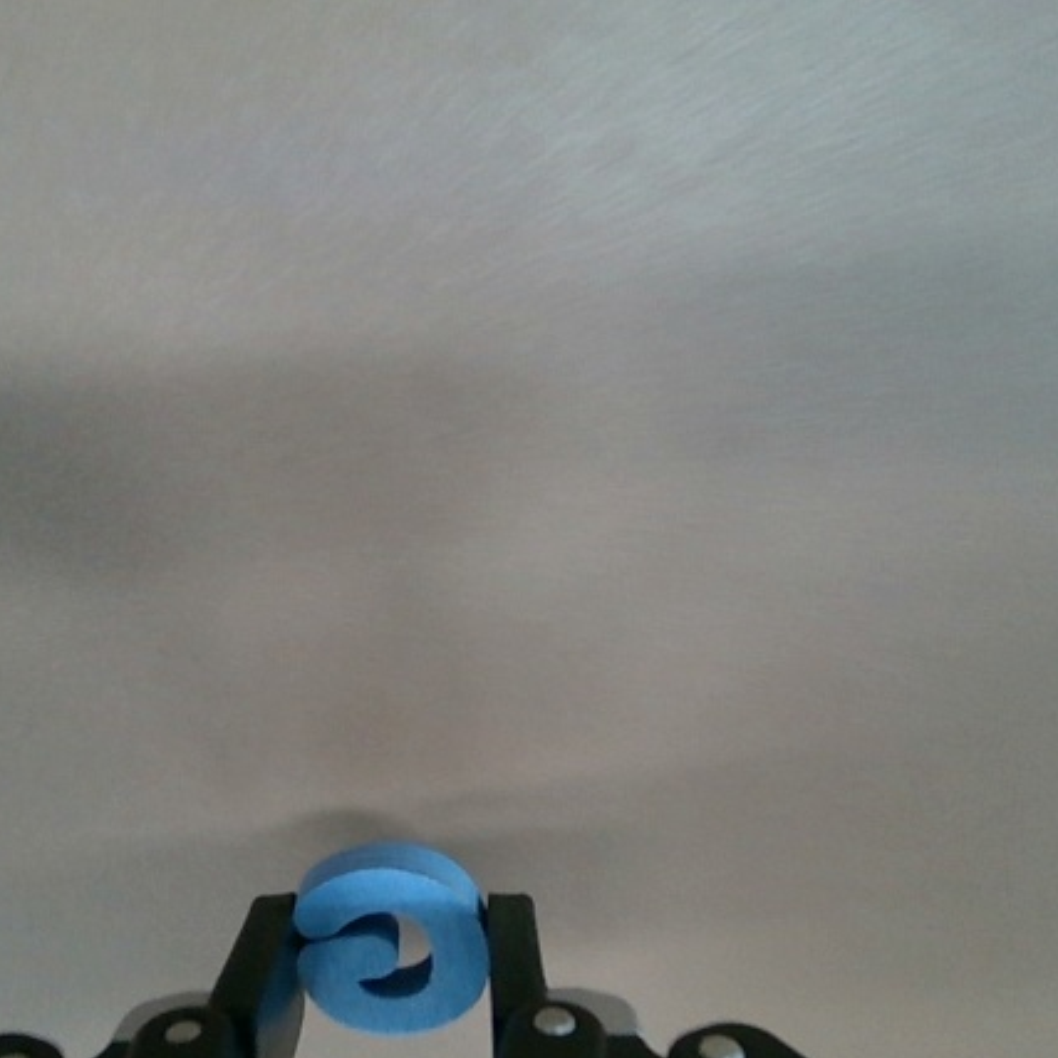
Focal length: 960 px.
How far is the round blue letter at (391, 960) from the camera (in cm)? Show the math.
True size ≈ 3.0 cm
Endpoints: (391, 843), (391, 1034)
Size in pixels = 1034 - 843 = 191 px
Depth = focal length * true size / size in pixels = 960 * 3.0 / 191 = 15.1 cm
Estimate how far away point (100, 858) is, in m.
0.168
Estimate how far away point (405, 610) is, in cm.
15.8
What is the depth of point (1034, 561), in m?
0.164
